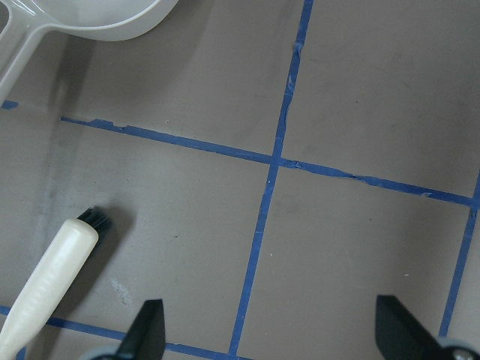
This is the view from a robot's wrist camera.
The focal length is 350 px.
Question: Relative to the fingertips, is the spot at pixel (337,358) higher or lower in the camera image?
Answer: Lower

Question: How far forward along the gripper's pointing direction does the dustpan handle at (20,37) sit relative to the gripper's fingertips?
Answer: Approx. 19.0 centimeters

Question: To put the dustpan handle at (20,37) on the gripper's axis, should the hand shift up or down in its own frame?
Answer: Up

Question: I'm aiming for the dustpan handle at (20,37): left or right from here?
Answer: Left

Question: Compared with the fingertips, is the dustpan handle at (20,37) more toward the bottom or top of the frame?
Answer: Top

